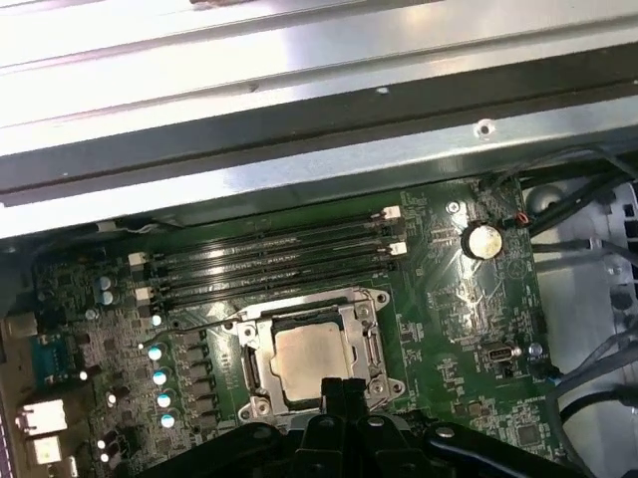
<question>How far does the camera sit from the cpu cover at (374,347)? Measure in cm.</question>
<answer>I'd estimate 23.4cm.</answer>
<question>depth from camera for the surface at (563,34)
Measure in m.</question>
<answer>0.258m.</answer>
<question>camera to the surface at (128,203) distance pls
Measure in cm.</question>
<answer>It's 9.1cm away.</answer>
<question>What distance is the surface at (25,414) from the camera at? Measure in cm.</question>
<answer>Around 21.2cm.</answer>
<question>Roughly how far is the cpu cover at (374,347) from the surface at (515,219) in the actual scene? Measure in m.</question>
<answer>Straight line: 0.111m.</answer>
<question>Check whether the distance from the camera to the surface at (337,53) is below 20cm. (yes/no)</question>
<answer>No.</answer>
